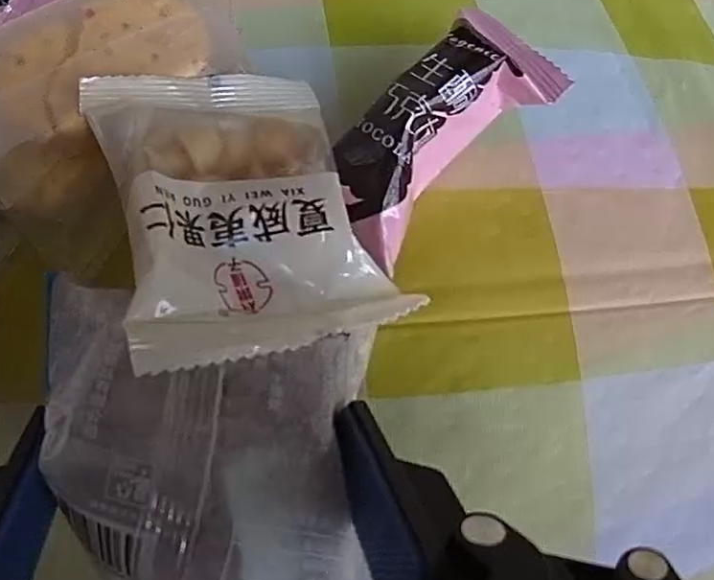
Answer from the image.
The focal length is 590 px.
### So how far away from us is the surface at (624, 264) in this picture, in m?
Looks like 0.161m.

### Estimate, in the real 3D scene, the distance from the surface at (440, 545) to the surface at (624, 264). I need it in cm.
Straight line: 11.2cm.

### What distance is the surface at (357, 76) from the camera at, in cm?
That's 17.9cm.

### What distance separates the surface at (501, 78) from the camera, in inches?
Estimated at 5.6in.

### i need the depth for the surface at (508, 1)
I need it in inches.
I'd say 7.9in.

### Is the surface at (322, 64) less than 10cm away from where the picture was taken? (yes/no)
No

